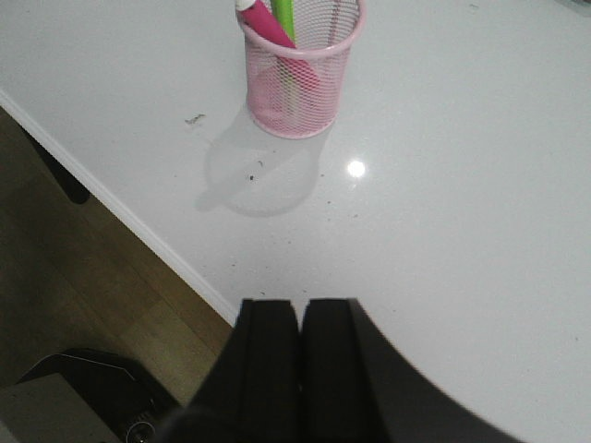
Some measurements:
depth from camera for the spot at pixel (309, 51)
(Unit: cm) About 29.2 centimetres.
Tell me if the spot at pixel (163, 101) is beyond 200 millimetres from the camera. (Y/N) Y.
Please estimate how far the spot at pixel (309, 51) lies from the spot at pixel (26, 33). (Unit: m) About 0.290 metres.
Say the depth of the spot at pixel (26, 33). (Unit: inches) About 16.4 inches.
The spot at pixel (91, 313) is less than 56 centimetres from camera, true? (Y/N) N.
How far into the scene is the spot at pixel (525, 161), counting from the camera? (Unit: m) About 0.383 metres.
